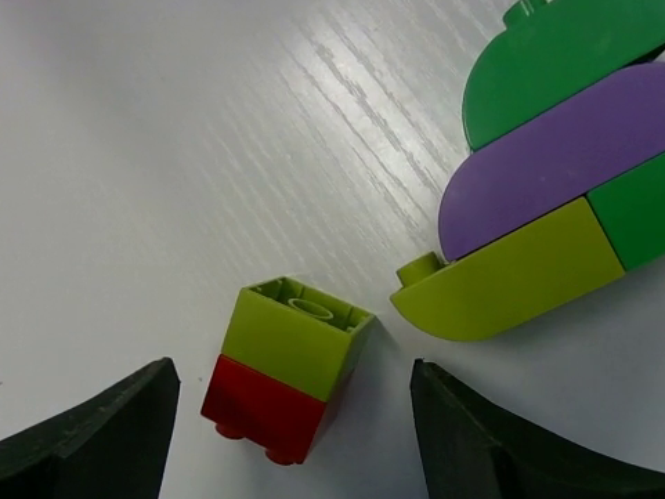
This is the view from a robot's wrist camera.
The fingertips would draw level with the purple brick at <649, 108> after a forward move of 0.7 in.
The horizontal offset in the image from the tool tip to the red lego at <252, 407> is 0.4 in left.
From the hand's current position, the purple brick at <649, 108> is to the right.
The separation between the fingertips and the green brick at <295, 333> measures 0.7 in.
